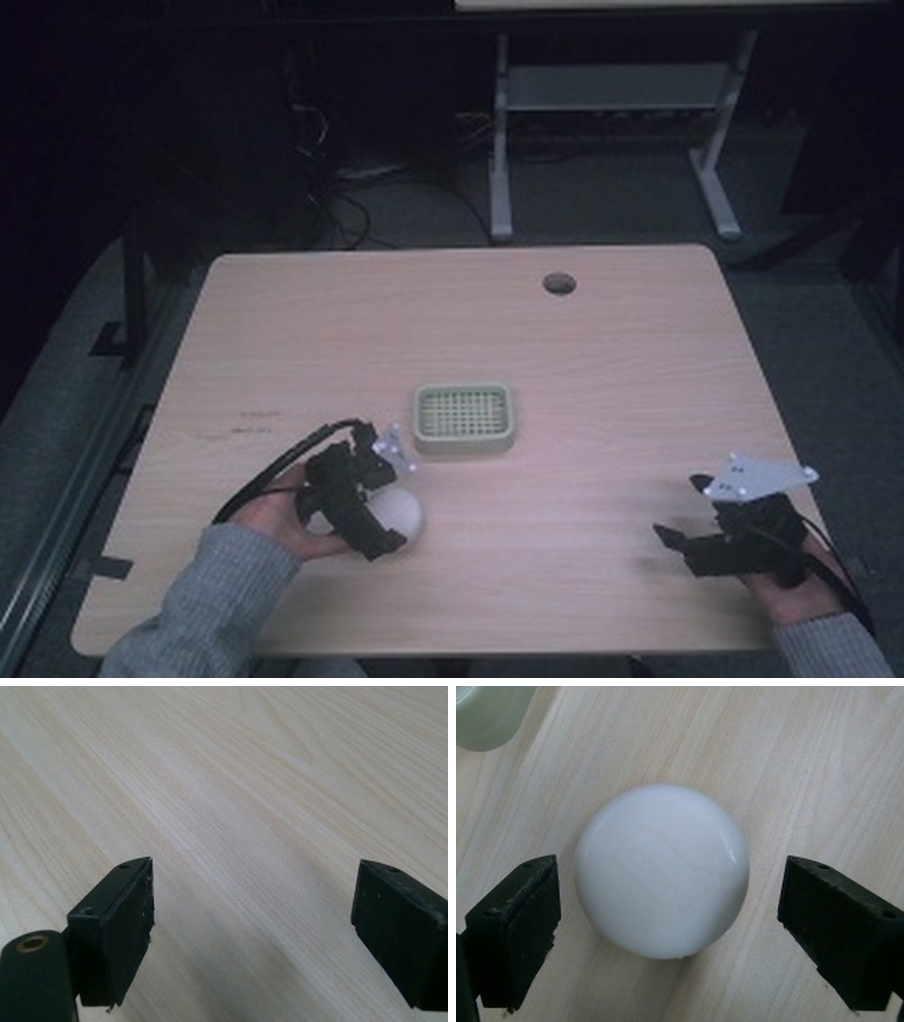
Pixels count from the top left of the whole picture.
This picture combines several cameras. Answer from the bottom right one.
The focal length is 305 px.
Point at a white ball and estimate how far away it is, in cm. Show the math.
Position in the image: (662, 869)
Opposite edges: (575, 871), (749, 871)
Apparent size = 749 - 575 = 174 px
Physical size ~ 6.3 cm
Depth = focal length * physical size / apparent size = 305 * 6.3 / 174 = 11.0 cm
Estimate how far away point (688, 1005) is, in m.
0.14
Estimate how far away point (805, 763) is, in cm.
14.4
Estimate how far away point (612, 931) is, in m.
0.11
